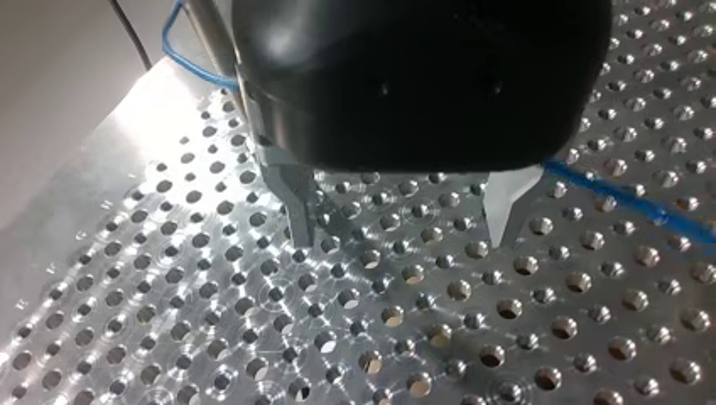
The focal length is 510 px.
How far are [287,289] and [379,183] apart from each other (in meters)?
0.066

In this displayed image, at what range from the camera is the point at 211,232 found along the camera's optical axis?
24.5 cm

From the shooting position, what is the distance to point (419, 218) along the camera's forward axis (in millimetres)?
228

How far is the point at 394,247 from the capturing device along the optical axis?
0.729ft

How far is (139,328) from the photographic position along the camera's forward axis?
0.729ft

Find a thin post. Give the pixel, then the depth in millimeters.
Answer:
[206, 32], 209 millimeters

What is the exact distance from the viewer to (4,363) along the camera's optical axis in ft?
0.736

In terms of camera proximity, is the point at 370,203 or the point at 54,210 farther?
the point at 54,210

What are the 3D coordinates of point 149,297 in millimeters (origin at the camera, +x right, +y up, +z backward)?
(-96, -35, -230)

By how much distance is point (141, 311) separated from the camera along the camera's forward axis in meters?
0.227

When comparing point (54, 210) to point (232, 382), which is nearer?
point (232, 382)

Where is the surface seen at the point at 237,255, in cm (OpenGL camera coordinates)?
(-5.8, -1.7, -23.5)

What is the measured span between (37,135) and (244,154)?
143 millimetres

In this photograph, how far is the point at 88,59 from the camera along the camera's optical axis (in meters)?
0.354

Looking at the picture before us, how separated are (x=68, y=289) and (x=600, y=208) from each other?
241 mm

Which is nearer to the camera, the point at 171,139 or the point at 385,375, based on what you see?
the point at 385,375

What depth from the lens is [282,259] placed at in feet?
0.751
